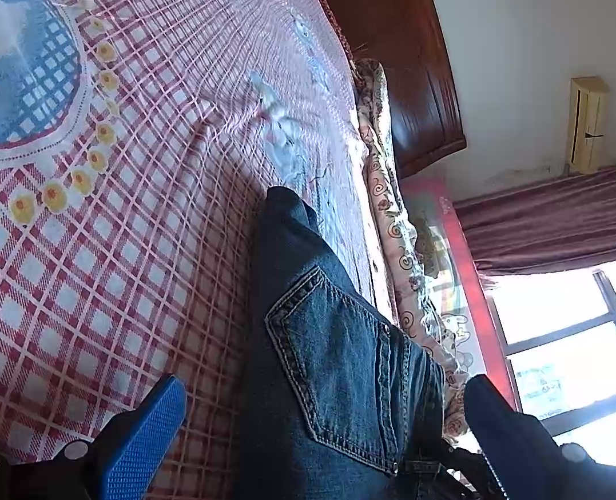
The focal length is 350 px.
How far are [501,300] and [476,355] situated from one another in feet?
3.163

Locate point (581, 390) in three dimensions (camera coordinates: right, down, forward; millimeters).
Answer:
(1809, 880, 1664)

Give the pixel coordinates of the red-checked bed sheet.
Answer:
(36,271)

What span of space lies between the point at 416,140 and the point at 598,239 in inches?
62.64

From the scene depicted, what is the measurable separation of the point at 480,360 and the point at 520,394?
81.6cm

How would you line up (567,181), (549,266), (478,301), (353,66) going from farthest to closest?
(567,181)
(549,266)
(478,301)
(353,66)

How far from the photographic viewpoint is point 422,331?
3.069 ft

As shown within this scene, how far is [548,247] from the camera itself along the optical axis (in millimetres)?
2124

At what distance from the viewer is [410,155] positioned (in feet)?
7.518

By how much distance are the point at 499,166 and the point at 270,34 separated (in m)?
2.567

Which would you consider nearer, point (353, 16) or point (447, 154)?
point (353, 16)

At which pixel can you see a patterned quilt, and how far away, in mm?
(397, 220), 1134 mm

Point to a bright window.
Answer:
[597,357]

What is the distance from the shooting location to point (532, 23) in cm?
152.8

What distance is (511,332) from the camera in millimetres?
2110

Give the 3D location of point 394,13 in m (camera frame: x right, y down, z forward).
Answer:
(0.449, -1.297, 1.552)

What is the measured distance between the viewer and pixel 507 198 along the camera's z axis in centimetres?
260.8

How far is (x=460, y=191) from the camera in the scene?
8.695 ft

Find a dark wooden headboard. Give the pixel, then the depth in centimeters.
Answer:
(397,43), 169.0 centimeters

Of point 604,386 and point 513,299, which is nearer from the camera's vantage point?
point 604,386

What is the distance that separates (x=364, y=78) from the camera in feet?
5.075
